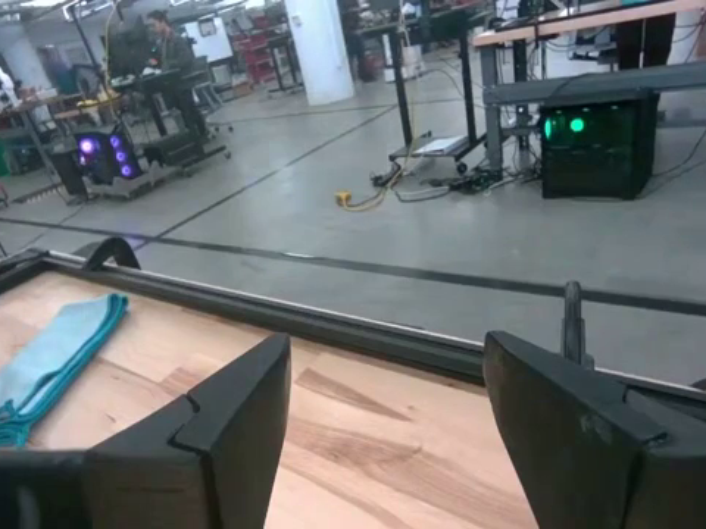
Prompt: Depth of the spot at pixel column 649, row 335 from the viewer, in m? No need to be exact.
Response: Maybe 1.51 meters.

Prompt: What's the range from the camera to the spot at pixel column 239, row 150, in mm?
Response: That's 5153 millimeters.

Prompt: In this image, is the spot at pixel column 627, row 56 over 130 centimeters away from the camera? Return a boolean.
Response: True

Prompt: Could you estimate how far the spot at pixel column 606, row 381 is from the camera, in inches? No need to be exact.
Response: Its depth is about 3 inches.

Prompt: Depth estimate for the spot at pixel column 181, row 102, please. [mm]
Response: Around 4780 millimeters.

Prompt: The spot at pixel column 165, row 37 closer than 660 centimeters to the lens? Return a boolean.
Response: True

